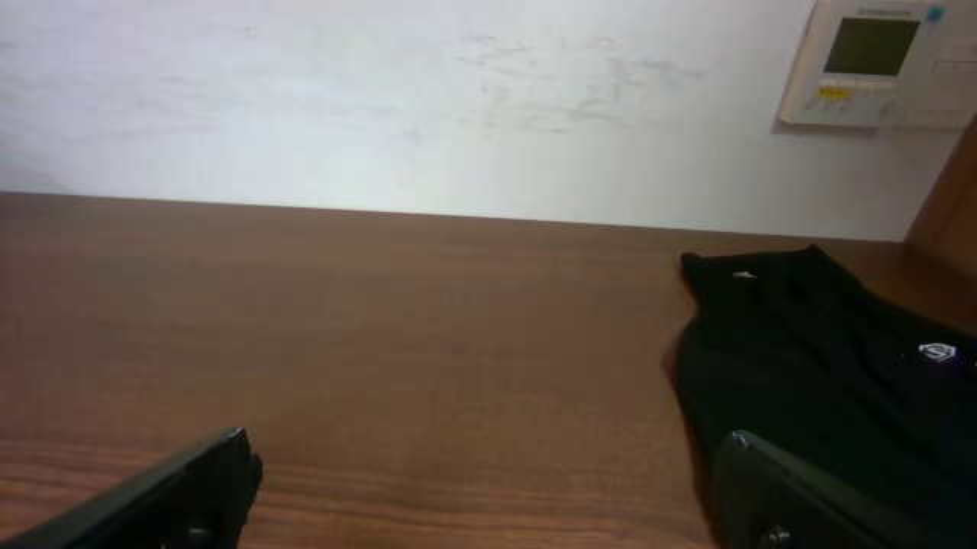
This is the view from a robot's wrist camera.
(1) how far r the fingers from the black fabric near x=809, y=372
Reply in plain English.
Solution: It's 387 millimetres.
